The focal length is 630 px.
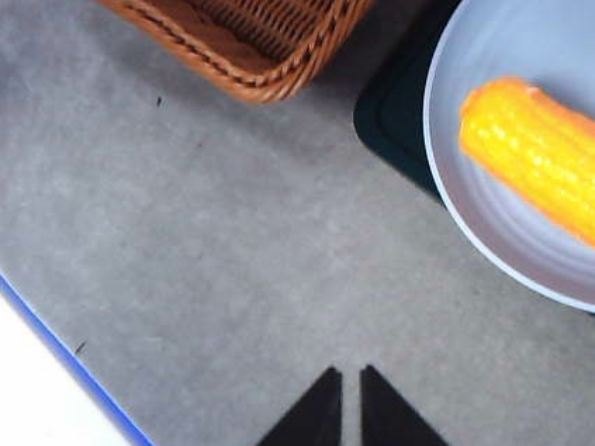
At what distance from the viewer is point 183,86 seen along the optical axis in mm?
409

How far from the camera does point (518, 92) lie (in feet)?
0.916

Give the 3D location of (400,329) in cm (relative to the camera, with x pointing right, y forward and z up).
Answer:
(5.3, 32.3, -5.5)

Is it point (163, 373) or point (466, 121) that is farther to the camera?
point (163, 373)

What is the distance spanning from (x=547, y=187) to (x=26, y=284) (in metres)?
0.323

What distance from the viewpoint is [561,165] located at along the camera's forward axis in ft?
0.871

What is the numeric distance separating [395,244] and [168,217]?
14.3 cm

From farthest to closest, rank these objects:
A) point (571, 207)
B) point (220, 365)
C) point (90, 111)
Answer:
point (90, 111) > point (220, 365) > point (571, 207)

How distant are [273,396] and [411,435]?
259mm

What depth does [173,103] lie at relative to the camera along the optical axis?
1.342 feet

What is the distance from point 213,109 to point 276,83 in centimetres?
9.4

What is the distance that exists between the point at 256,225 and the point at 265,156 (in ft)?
0.137

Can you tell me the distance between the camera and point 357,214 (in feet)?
1.134

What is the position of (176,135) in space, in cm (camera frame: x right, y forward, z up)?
(-7.5, 40.3, 5.4)

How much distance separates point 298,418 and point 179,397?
280 mm

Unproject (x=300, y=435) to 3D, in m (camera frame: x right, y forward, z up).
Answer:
(0.000, 0.091, -0.031)

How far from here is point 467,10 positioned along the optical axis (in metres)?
0.315

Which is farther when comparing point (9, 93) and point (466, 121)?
point (9, 93)

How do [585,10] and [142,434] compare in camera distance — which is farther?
[142,434]

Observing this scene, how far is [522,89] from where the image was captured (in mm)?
282

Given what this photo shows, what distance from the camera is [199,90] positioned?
404mm

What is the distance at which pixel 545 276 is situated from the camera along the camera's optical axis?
0.284m

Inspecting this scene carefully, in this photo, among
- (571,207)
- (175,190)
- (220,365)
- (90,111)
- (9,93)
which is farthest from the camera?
(9,93)
